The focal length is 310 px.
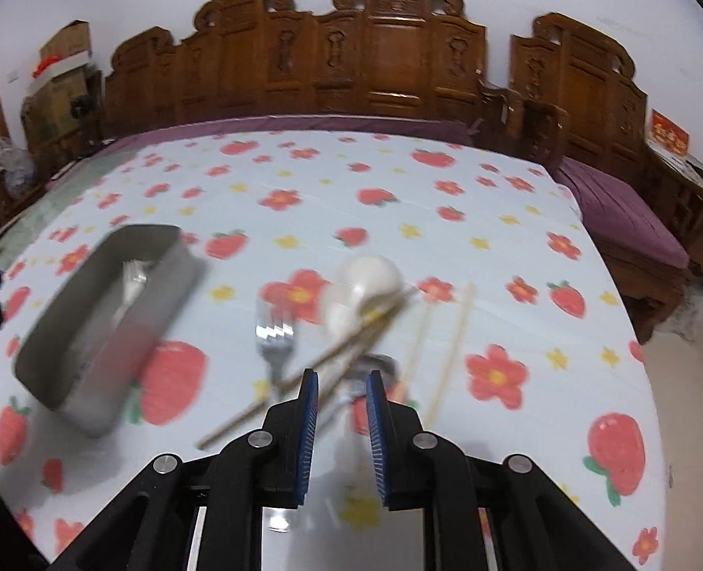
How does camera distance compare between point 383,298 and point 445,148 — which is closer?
point 383,298

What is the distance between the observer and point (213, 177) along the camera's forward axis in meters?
0.469

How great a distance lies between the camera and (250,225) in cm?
35.8

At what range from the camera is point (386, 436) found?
8.1 cm

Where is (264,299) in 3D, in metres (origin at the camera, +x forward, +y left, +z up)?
(0.273, 0.079, -0.013)

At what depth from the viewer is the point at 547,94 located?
88.9 centimetres

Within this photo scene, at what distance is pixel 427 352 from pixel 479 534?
0.641 feet

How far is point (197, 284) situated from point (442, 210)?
30.4 centimetres

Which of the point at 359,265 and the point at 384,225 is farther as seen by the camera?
the point at 384,225

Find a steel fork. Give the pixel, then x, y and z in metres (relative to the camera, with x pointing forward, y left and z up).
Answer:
(273,340), at (0.242, 0.062, -0.044)

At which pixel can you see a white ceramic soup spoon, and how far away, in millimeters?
(369, 281), 256 millimeters

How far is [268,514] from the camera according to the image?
5.81 inches

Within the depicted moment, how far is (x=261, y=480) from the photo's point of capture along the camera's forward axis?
6.3cm

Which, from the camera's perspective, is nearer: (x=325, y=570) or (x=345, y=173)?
(x=325, y=570)

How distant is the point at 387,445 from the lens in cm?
7.7

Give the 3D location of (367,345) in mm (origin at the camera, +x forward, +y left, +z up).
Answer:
(234, -12, -46)

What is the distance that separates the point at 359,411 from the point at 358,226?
8.48 inches

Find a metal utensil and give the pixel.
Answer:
(379, 367)

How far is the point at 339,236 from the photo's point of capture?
1.111ft

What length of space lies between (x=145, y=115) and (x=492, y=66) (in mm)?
1748
